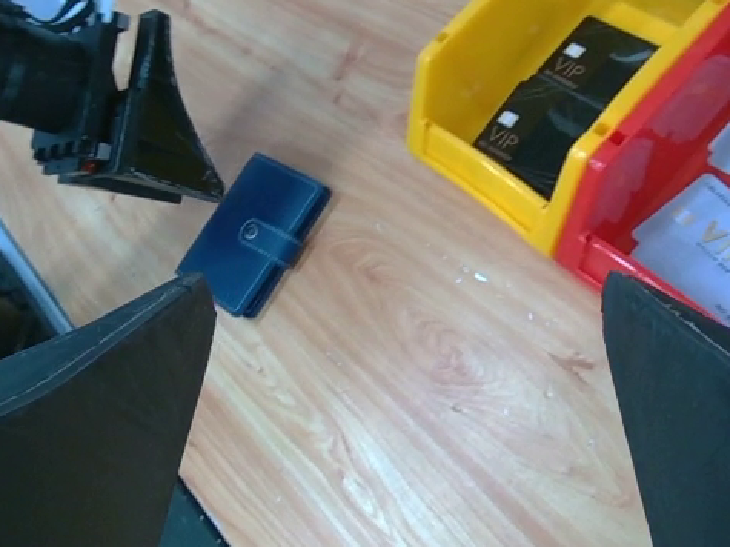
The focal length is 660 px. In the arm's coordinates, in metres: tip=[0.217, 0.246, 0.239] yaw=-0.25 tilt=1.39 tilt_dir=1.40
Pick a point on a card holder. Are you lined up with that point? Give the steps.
Card holder: pixel (248, 246)
Spot straight below the gripper: (559, 444)
Gap right in the image ~ -0.189 m
Gap up in the image ~ 0.132 m
Image right, in the arm's axes = (cos(yaw), sin(yaw)) = (cos(-0.25), sin(-0.25)) = (0.969, -0.247)
Image up, in the arm's axes = (-sin(yaw), cos(yaw)) = (0.247, 0.969)
Move = gap right * image right + gap up * image up = -0.189 * (0.969, -0.247) + 0.132 * (0.247, 0.969) = (-0.151, 0.175) m
Target = tip + move = (0.217, 0.246) + (-0.151, 0.175) = (0.066, 0.421) m
Distance to move = sqrt((-0.151)**2 + 0.175**2) = 0.231 m
Lined up (within 0.02 m)? 0.231 >= 0.02, so no
